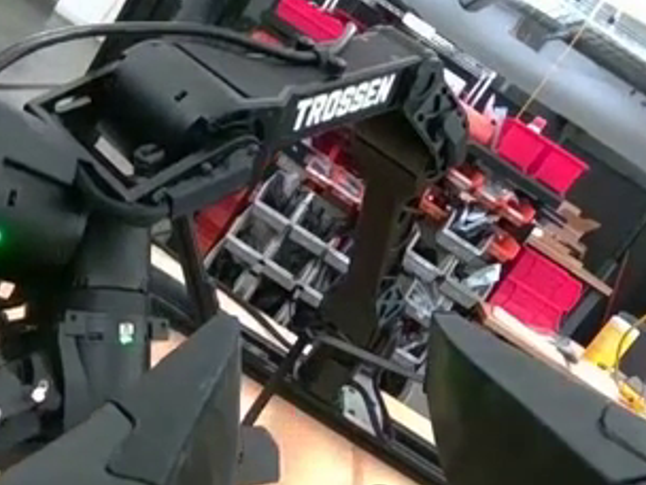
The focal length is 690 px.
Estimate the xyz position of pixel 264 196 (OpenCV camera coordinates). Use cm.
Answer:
(-20.3, -15.6, 232.9)

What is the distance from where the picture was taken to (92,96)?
0.30 meters

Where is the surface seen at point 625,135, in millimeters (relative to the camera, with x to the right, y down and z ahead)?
(2092, -749, 4934)

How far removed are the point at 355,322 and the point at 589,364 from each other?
205.0 centimetres

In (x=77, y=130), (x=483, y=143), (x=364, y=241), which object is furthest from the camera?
(x=483, y=143)

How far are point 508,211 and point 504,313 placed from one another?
390 mm

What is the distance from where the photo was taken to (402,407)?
0.89 meters

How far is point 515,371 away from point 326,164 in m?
2.23

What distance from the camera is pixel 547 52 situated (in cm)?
485.6

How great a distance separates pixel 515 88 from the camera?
4.91 m

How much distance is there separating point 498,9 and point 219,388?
515.7 cm

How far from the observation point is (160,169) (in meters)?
0.28

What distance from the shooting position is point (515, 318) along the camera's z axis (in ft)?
8.30

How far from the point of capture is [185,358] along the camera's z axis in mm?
86

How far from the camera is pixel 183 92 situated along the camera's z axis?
297 millimetres

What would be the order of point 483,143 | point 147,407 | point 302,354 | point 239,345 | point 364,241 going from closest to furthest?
point 147,407, point 239,345, point 364,241, point 302,354, point 483,143

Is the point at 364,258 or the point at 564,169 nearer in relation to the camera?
the point at 364,258

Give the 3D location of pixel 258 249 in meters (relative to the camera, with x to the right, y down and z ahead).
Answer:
(-0.224, 0.025, 2.316)

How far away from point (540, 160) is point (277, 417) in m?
1.80

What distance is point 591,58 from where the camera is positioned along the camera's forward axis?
485.6cm

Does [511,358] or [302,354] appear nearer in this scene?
[511,358]

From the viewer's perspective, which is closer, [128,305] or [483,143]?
[128,305]

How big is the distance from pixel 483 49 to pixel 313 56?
15.709 feet
